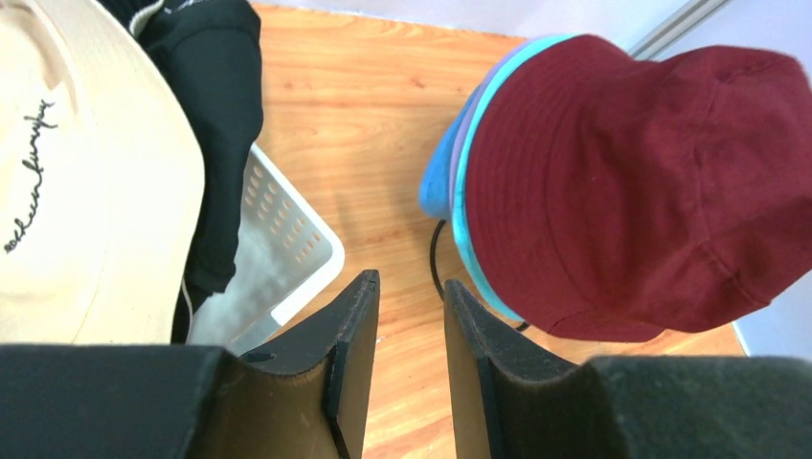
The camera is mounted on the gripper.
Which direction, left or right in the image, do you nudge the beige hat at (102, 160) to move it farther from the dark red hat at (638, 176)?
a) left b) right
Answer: a)
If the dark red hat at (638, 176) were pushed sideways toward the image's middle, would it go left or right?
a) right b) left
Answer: b)
